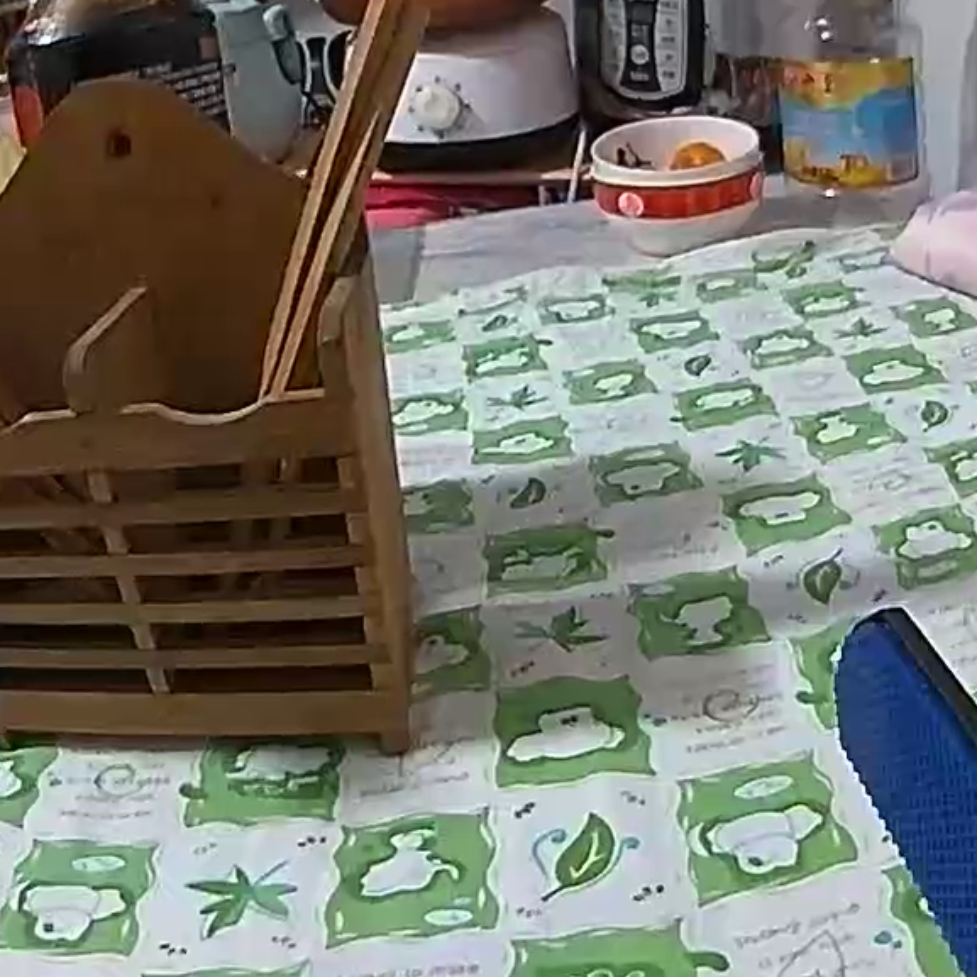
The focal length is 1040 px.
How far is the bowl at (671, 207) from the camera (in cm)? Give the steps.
True size ≈ 11.4 cm
Edge pixels: (593, 195), (760, 173)
Size in the image = √((760 − 593)² + (195 − 173)²) = 168 px
Depth = focal length × true size / size in the image = 1040 × 11.4 / 168 = 70.6 cm
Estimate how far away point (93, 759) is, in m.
0.302
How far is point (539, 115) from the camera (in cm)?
92.1
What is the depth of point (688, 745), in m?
0.274
